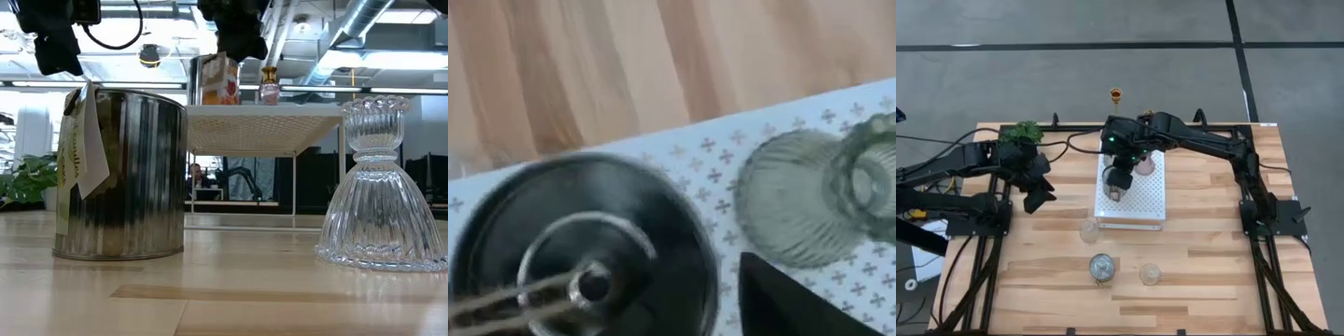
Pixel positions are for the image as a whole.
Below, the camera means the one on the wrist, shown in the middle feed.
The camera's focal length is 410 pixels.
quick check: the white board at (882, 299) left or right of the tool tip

right

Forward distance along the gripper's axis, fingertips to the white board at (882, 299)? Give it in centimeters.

approx. 7.5 cm

